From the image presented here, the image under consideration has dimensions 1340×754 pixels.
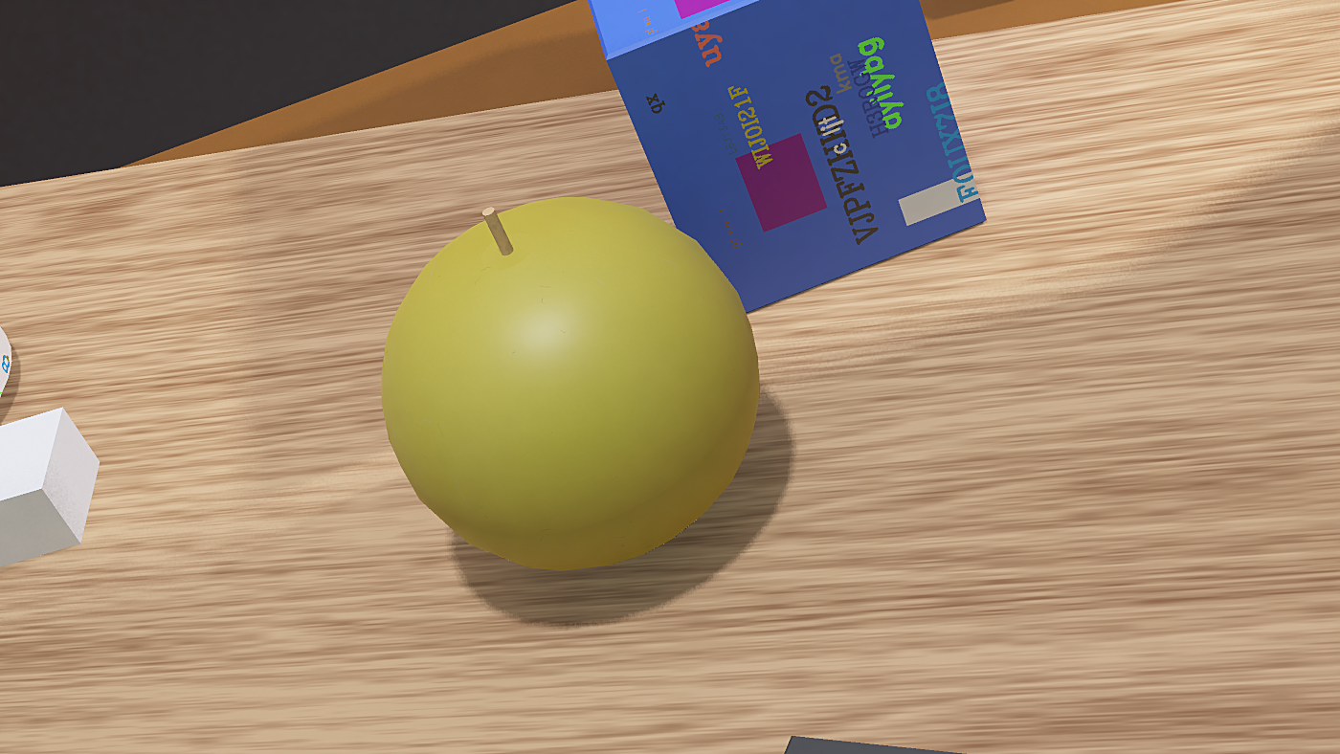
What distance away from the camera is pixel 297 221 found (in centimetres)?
61.6

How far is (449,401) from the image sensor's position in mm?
432

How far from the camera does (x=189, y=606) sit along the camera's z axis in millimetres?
508

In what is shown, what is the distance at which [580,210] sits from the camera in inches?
17.70

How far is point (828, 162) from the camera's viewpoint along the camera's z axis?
49.9cm

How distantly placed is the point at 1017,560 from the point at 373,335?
19.5 cm

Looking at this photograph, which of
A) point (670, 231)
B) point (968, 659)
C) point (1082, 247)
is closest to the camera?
point (968, 659)

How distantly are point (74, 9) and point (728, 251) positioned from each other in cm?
201.3

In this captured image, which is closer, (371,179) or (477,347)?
(477,347)

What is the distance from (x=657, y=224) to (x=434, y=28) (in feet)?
5.506

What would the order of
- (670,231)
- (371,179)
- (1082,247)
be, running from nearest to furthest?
(670,231) → (1082,247) → (371,179)

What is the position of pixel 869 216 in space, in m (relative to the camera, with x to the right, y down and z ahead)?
(0.045, -0.036, 0.510)

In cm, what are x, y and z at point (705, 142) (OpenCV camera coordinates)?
(0.8, -5.1, 49.0)

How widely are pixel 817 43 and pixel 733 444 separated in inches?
3.63

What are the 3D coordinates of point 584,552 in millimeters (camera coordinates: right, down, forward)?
(-17, 34, 444)

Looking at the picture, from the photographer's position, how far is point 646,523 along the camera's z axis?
1.449 ft

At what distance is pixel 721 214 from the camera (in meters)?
0.502

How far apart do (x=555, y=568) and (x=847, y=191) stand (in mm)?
113

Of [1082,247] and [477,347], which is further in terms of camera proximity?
[1082,247]

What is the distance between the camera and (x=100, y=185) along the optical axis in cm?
66.8

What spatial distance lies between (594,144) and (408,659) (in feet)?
0.577

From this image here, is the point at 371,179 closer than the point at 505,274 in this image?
No

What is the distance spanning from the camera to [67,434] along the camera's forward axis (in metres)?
0.549
